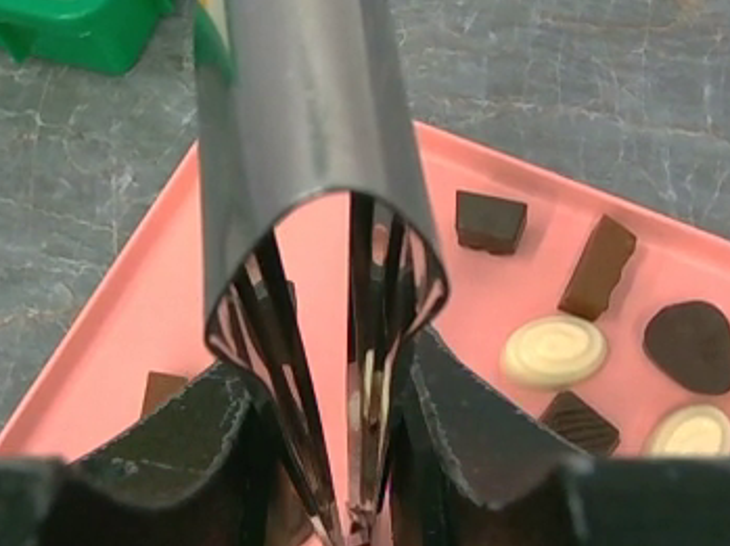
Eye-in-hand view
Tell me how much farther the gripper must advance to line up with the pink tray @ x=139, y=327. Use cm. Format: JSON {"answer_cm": 9.1}
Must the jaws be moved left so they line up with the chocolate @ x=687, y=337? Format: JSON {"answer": false}
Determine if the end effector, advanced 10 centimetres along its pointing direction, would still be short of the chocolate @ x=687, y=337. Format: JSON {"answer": false}
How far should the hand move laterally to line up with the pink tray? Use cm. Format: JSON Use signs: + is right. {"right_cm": -8.2}
